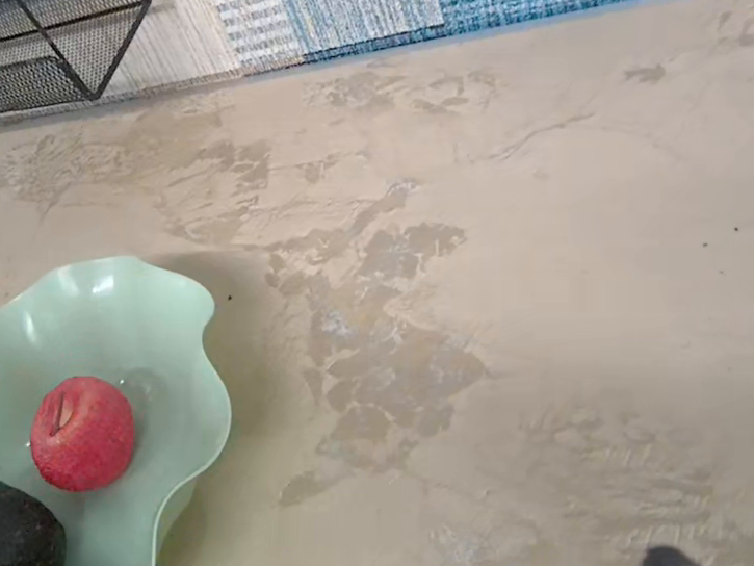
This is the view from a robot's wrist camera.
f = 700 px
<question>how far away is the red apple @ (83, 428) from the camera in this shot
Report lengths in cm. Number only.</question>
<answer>36.1</answer>
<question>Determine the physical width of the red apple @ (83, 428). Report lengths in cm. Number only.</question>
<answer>5.3</answer>
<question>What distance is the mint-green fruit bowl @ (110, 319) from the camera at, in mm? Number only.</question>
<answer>426</answer>
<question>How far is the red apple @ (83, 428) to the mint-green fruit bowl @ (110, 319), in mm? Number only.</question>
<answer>77</answer>
